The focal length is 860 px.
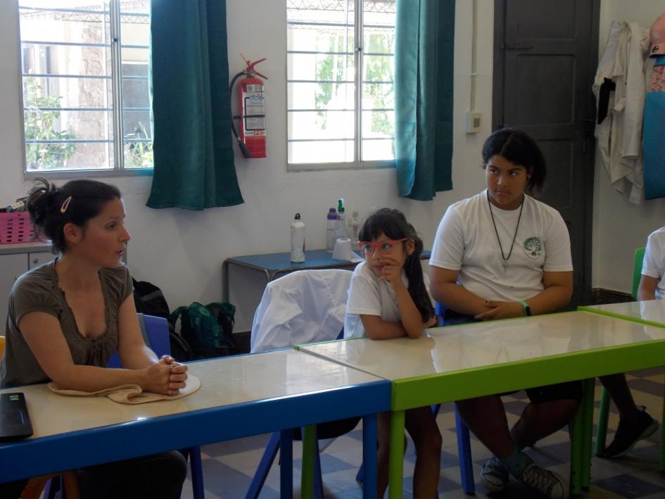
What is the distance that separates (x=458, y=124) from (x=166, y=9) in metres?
1.90

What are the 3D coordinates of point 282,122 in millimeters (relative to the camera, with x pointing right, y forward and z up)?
(-263, 4527, 671)

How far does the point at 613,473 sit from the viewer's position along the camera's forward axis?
9.78 ft

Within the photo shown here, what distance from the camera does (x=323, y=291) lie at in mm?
2805

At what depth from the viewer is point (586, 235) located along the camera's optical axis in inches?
221

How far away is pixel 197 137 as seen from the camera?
4082mm

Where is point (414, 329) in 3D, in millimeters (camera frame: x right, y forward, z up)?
(224, 2342, -217)

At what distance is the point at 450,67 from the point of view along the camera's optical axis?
16.1ft

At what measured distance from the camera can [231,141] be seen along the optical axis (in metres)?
4.26

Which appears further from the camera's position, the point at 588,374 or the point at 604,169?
the point at 604,169

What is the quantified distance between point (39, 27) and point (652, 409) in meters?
3.18

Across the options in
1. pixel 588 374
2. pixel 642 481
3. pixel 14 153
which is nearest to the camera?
pixel 588 374

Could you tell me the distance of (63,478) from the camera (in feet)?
6.25

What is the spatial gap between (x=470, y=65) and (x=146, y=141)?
2013 millimetres

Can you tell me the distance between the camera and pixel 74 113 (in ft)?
13.3

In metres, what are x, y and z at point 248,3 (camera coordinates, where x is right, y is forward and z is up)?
(-0.43, 4.34, 1.24)

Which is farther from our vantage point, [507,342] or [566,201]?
[566,201]

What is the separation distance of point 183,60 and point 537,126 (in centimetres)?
234

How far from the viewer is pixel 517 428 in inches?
111

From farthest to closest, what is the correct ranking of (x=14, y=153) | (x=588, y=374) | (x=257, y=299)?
1. (x=257, y=299)
2. (x=14, y=153)
3. (x=588, y=374)

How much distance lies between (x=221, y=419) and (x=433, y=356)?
678mm

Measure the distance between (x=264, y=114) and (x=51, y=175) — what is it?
1.11m
